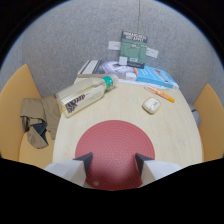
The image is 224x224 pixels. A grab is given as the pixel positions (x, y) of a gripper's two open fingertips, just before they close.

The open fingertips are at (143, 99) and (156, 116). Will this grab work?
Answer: Yes

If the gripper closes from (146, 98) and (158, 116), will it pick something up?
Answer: Yes

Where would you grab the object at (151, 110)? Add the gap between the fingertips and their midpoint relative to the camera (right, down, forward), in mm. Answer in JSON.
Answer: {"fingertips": [[143, 100], [159, 113]], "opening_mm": 67, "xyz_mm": [122, -18, 252]}

